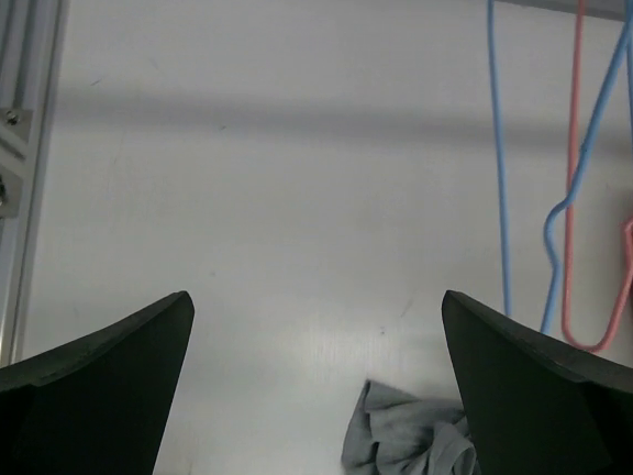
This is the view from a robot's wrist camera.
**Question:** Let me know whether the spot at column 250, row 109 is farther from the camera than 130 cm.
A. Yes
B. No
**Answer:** B

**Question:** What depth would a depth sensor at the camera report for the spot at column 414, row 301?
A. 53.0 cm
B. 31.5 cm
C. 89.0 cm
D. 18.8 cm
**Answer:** A

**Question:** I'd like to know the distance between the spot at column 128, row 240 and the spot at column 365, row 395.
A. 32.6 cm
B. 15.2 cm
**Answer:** A

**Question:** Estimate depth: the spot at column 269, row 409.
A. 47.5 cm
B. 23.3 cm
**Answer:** A

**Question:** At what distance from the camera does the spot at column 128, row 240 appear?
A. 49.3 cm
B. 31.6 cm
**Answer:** A

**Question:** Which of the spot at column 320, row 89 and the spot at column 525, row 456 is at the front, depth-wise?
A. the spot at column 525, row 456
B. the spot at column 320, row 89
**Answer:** A

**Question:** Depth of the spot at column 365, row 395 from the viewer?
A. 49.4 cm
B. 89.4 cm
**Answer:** A

